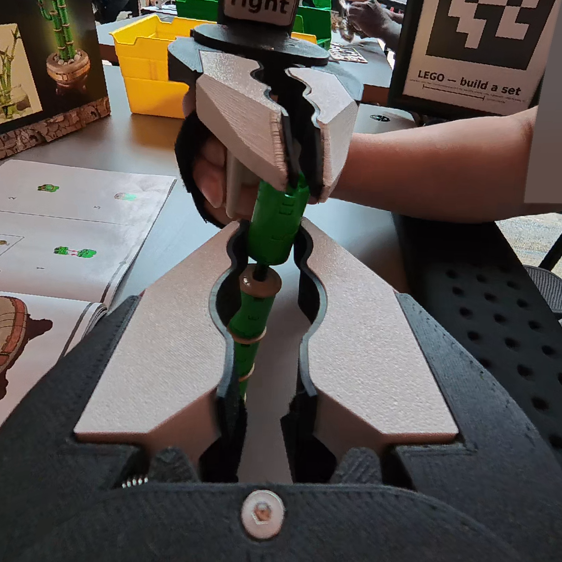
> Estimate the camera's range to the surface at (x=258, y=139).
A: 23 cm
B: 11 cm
B: 11 cm
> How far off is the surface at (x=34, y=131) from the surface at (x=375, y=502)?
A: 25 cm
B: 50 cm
B: 50 cm
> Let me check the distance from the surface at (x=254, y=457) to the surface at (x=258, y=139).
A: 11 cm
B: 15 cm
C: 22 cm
B: 15 cm
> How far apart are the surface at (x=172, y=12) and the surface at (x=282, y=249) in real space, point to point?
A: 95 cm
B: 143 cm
B: 143 cm
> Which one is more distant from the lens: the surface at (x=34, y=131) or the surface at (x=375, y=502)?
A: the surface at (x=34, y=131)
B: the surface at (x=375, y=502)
A: the surface at (x=34, y=131)
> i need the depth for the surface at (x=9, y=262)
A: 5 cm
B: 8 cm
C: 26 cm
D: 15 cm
C: 26 cm
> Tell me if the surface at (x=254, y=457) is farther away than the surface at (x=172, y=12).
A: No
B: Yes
A: No
